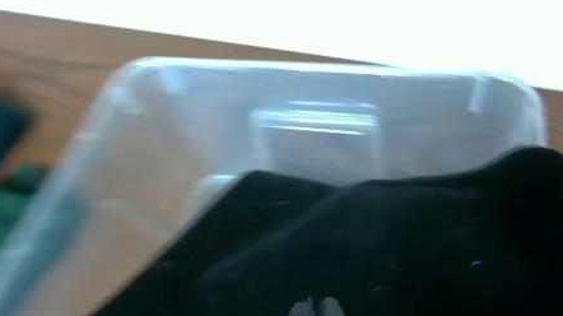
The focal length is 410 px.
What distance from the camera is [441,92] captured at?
0.244m

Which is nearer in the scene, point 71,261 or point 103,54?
point 71,261

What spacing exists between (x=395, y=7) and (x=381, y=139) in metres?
0.176

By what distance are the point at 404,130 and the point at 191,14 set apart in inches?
13.58

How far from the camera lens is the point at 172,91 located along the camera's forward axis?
308mm

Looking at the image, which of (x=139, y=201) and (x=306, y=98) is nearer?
(x=306, y=98)

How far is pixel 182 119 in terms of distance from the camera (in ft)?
1.081

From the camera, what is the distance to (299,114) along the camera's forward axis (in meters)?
0.288

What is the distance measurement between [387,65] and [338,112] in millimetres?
203

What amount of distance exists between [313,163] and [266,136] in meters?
0.041

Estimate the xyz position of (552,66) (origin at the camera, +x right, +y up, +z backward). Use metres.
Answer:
(0.252, 0.085, -0.368)

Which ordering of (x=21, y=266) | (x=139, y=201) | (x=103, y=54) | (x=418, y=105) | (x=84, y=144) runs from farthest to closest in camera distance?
(x=103, y=54), (x=21, y=266), (x=139, y=201), (x=84, y=144), (x=418, y=105)

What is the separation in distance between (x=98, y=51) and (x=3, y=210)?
0.275 metres

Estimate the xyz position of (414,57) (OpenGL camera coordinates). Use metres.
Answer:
(0.140, 0.104, -0.427)

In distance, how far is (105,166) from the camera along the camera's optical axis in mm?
284

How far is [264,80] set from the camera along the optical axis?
28.1 cm

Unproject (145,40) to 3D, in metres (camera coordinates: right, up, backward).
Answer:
(-0.174, 0.152, -0.561)

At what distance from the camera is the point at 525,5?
33.7 centimetres

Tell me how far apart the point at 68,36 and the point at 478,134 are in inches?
22.24

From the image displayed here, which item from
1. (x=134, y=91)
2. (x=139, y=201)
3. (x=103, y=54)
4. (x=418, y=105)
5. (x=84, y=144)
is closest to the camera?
(x=418, y=105)

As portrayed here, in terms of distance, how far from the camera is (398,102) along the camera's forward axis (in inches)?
10.15

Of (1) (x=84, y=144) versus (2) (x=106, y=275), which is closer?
(1) (x=84, y=144)

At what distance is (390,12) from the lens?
1.299 feet
